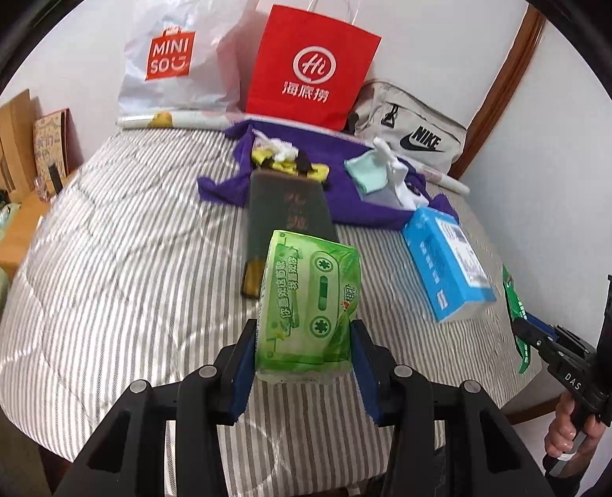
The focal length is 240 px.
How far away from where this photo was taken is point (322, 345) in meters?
0.100

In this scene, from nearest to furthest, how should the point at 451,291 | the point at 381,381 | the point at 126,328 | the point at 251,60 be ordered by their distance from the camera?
the point at 381,381, the point at 126,328, the point at 451,291, the point at 251,60

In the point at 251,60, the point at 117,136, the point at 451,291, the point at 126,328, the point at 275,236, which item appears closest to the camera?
the point at 275,236

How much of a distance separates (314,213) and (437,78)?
674 mm

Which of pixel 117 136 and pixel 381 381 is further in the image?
pixel 117 136

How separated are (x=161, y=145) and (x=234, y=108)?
17.7 cm

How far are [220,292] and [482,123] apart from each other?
0.913m

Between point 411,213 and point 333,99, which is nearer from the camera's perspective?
point 411,213

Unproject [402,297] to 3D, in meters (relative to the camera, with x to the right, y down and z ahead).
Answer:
(0.118, 0.058, 0.271)

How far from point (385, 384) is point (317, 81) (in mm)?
519

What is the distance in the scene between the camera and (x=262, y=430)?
142 mm

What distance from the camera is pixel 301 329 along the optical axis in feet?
0.331

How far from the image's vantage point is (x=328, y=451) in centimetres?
14.2

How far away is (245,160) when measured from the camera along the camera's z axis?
0.950 feet

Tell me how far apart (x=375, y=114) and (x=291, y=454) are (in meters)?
0.621

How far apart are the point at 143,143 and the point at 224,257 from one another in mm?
293

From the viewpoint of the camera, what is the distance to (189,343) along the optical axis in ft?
0.556

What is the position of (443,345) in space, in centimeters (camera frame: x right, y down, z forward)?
(17.2, 11.7, 24.6)

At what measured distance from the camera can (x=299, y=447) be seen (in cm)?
14.1

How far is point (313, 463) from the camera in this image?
0.133 metres

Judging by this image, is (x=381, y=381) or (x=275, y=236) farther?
(x=275, y=236)

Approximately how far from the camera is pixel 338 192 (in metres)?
0.359

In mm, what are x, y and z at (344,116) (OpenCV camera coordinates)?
(88, -302, 486)
